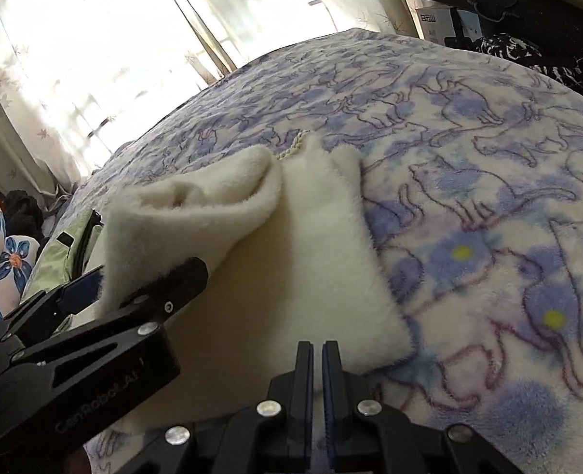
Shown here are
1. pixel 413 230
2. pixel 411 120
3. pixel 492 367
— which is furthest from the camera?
pixel 411 120

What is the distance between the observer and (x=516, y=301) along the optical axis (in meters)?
0.129

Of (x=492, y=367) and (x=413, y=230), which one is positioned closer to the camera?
(x=492, y=367)

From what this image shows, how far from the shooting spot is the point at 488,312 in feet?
0.444

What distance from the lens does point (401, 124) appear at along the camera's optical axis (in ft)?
1.042

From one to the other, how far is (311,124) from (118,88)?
1.238 meters

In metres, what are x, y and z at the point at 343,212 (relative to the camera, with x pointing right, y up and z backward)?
(0.038, 0.019, -0.220)

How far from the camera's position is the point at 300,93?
1.772ft

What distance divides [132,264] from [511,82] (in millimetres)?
458

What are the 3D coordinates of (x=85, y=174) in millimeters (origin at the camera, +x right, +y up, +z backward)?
(-1130, 376, -1312)

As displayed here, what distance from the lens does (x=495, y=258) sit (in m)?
0.155

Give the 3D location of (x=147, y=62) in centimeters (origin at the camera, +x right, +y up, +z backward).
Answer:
(-66.3, 80.9, -105.9)

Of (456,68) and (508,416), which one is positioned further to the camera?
(456,68)

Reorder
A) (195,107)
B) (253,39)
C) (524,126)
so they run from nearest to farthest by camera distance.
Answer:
(524,126) → (195,107) → (253,39)

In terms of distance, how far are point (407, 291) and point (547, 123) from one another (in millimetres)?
269

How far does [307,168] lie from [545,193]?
0.222 metres

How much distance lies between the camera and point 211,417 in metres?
0.156

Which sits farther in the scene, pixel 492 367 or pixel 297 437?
pixel 492 367

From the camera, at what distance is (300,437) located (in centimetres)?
6.6

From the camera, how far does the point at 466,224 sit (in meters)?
0.185

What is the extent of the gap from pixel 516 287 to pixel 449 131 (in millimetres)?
204

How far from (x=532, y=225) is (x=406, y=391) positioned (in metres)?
0.144

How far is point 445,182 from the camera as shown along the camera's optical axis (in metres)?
0.224
